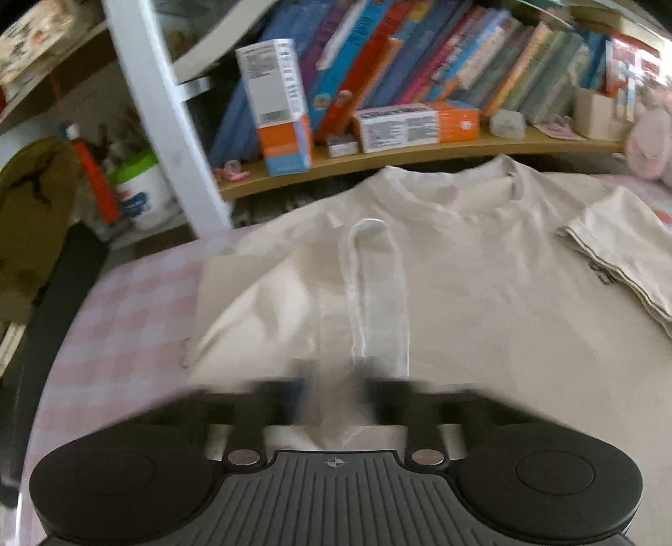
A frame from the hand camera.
The spot at pixel x=200, y=53 is how far from the camera?
A) 228 mm
B) 110 mm

A)

Checking: how far is the spot at pixel x=185, y=411 from my camera right now?
A) 144 mm
B) 76 mm

B)

How far apart, point to point, are the spot at pixel x=530, y=61 and the spot at pixel x=378, y=403?
A) 329 mm
B) 472 mm

B)

For this image, determine the depth of the spot at pixel x=530, y=61.
A) 283 mm
B) 182 mm

A)

what depth is the spot at pixel x=378, y=403 at
A) 95 mm
B) 144 mm

A)

depth from camera for the spot at pixel x=538, y=366
A) 105 mm
B) 72 mm
C) 153 mm

C)

Estimate how far from the lens the spot at pixel x=403, y=94 is.
A) 322 mm
B) 220 mm

A)

